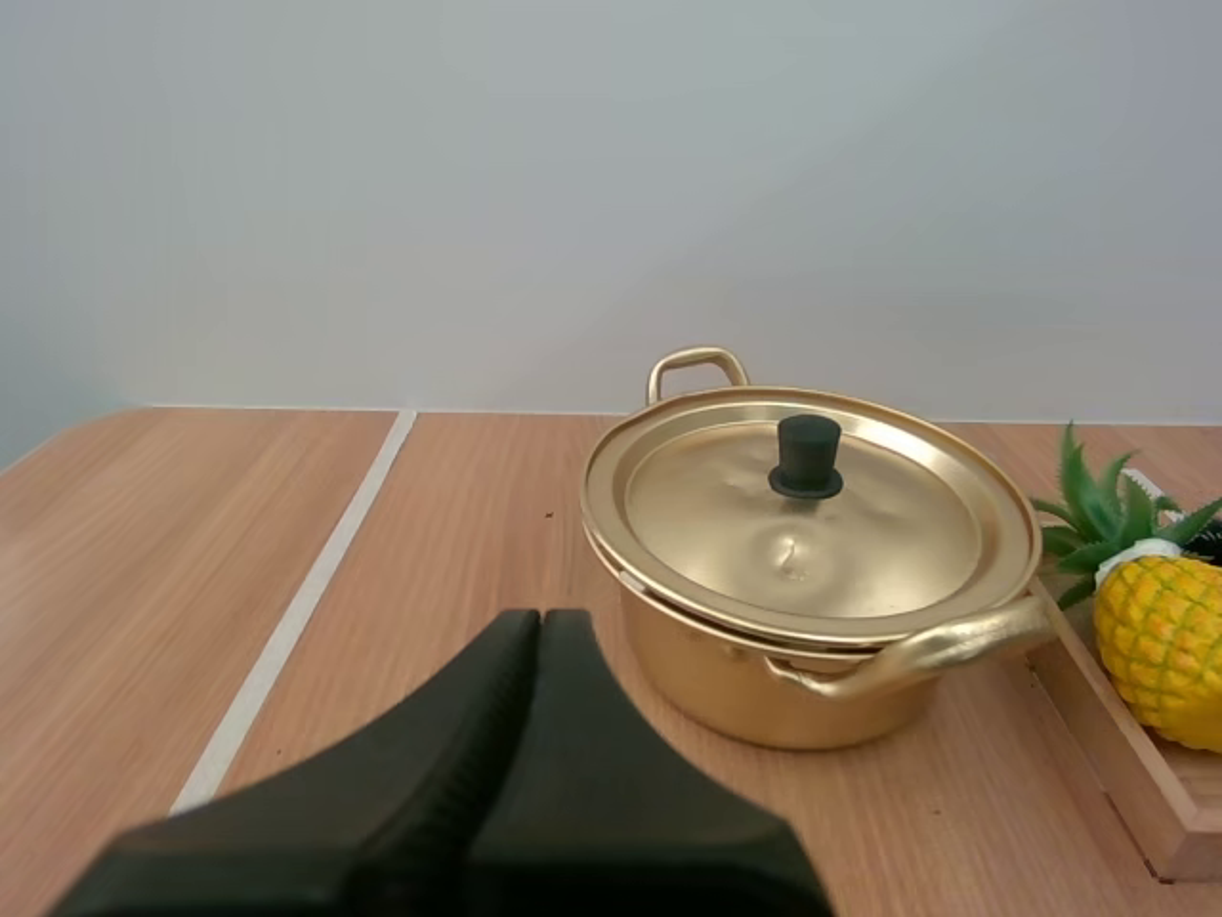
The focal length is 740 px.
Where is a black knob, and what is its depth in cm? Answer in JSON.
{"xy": [806, 457], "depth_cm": 27.1}
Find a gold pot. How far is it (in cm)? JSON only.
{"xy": [812, 575], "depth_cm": 24.7}
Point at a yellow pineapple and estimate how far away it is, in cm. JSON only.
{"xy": [1165, 640], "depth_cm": 24.4}
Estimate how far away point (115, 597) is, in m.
0.340
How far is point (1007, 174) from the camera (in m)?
0.414
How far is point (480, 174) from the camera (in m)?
0.422
